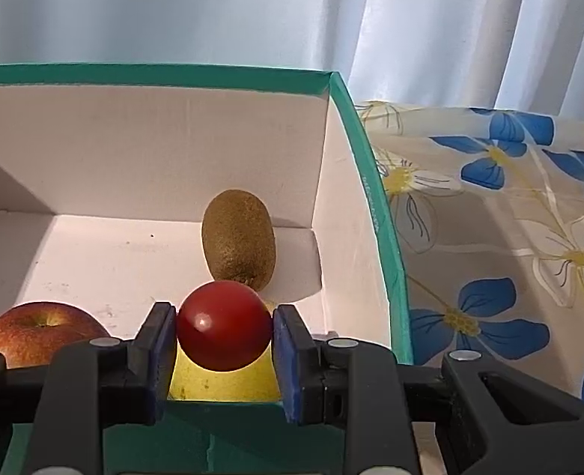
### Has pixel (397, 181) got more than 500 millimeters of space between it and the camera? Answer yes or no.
no

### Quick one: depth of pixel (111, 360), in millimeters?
94 millimeters

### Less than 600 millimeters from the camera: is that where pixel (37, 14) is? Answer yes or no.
yes

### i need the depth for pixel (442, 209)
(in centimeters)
38.0 centimeters

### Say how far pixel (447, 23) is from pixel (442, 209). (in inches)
7.7 inches

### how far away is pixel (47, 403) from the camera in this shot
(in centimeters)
7.2 centimeters

